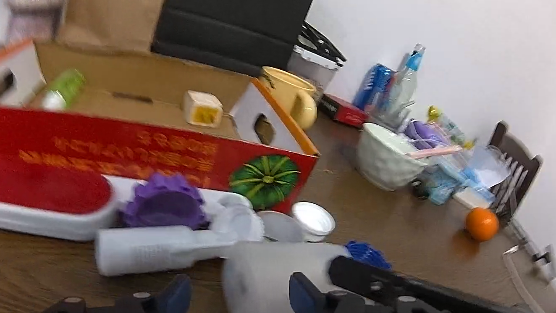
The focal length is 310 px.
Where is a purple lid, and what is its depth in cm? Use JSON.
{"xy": [166, 201], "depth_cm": 19.6}
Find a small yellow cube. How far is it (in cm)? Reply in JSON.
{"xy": [204, 110], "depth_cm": 38.7}
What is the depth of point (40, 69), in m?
0.340
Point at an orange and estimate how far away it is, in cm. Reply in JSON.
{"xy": [481, 224], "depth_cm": 42.6}
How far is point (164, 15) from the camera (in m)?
0.477
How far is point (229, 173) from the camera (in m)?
0.249
